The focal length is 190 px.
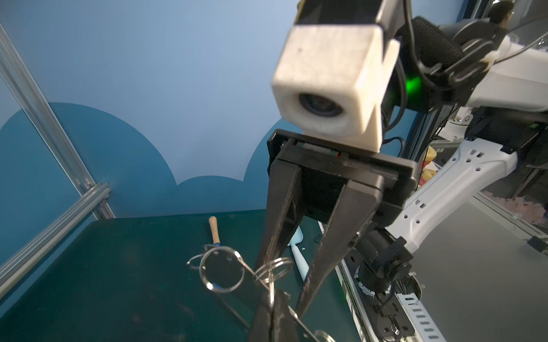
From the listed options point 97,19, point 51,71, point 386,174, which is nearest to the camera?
point 386,174

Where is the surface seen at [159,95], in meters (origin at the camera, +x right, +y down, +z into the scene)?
(-0.273, -0.219, 0.475)

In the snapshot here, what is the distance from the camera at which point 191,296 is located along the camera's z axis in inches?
16.26

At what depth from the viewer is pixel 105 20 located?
15.62 inches

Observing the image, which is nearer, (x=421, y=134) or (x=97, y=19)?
(x=97, y=19)

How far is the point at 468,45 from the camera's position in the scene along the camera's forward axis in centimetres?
16.2

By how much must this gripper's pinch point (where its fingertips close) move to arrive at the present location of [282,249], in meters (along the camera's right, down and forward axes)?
(0.010, -0.010, 0.050)

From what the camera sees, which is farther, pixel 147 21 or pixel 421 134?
pixel 421 134

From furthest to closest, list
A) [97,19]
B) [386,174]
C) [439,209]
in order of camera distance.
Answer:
1. [97,19]
2. [439,209]
3. [386,174]

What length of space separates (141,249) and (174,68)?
0.432m

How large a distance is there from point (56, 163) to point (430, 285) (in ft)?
3.159

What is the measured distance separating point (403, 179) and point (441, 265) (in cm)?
52.2

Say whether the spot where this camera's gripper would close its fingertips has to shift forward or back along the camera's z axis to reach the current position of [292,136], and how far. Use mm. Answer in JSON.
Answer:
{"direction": "forward", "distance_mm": 61}

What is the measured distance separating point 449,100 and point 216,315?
45.9cm

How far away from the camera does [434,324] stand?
0.376m

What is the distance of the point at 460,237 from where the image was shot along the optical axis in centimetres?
55.0

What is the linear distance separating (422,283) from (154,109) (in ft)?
2.488

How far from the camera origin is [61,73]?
43.5 cm

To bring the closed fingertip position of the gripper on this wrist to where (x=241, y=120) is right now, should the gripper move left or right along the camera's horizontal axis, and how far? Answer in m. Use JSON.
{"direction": "left", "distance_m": 0.078}

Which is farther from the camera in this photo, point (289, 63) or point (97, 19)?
point (97, 19)

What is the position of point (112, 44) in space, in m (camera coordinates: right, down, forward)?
(-0.339, -0.297, 0.417)

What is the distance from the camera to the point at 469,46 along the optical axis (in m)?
0.161

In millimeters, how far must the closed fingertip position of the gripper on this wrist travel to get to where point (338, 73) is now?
95

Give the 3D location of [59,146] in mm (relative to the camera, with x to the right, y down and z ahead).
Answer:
(-539, -107, 494)

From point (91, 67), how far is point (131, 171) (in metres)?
0.248

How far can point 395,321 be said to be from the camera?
0.368 m

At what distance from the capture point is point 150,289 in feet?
1.396
